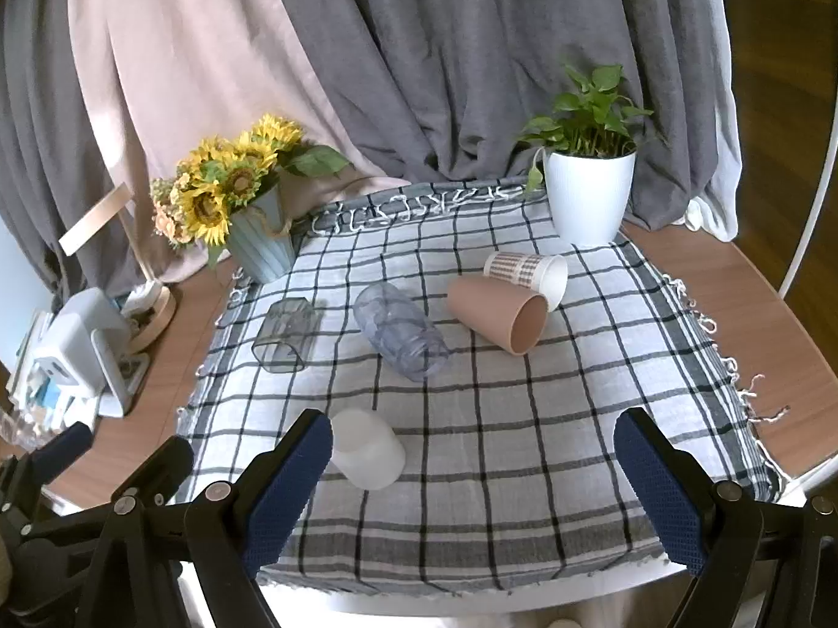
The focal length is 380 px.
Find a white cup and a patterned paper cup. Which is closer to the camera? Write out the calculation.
White cup: at (370, 457), depth ~ 29.9 cm
Patterned paper cup: at (543, 275), depth ~ 43.2 cm
Compare the depths: 29.9 < 43.2
Closer to the camera: white cup
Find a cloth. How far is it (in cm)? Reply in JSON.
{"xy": [513, 490], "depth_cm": 31.4}
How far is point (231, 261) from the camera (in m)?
0.701
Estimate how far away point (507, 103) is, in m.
0.545
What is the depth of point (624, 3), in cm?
39.0
